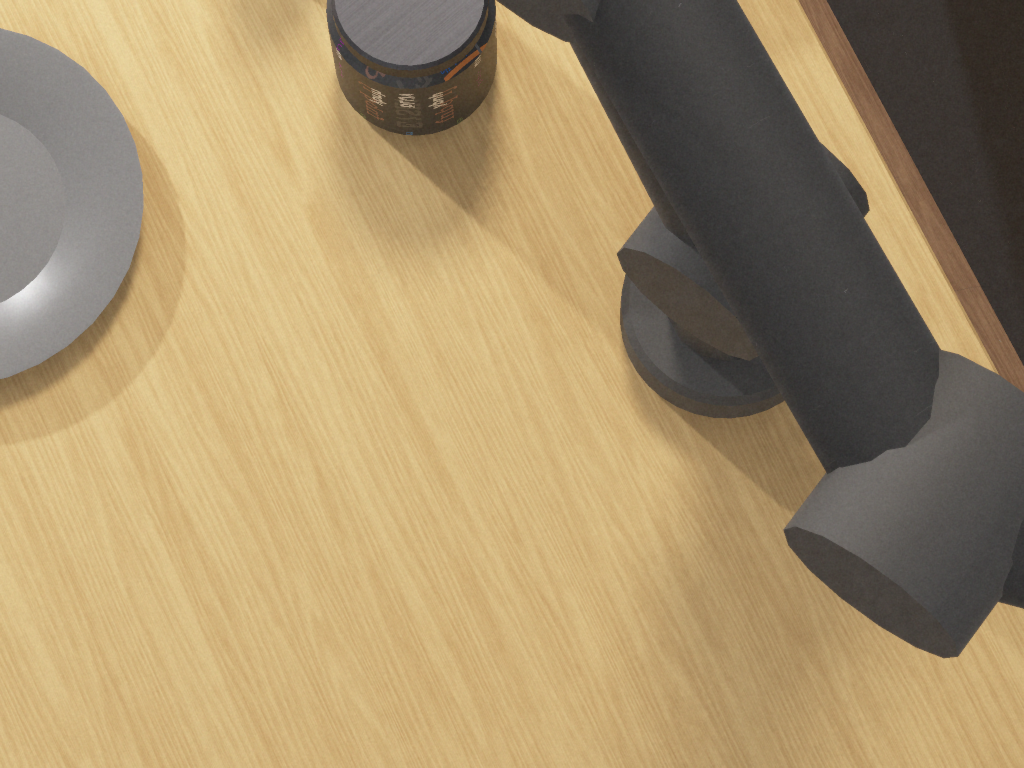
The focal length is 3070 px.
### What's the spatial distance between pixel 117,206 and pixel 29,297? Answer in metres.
roughly 0.07 m

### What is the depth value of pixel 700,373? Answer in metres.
roughly 1.60 m

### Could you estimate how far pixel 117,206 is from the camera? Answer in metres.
roughly 1.65 m

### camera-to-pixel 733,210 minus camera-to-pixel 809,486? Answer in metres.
roughly -0.41 m

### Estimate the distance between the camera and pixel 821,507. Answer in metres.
roughly 1.21 m

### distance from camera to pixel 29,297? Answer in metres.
roughly 1.65 m

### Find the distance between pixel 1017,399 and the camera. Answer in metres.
roughly 1.20 m

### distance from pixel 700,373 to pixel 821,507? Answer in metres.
roughly 0.40 m

